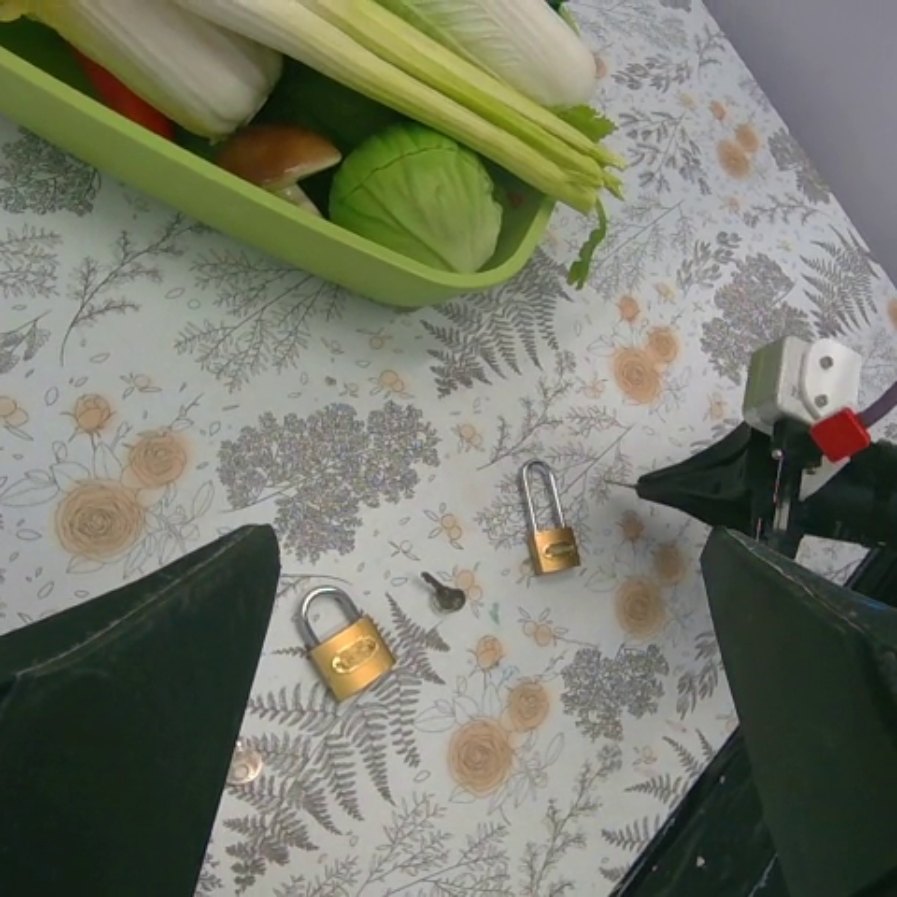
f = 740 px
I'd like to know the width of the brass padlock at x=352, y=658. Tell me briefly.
Close to 36 mm.
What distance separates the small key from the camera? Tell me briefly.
Maybe 424 mm.
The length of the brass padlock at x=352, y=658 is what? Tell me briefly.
Maybe 59 mm.
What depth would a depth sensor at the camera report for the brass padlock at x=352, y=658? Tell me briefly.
Approximately 384 mm.
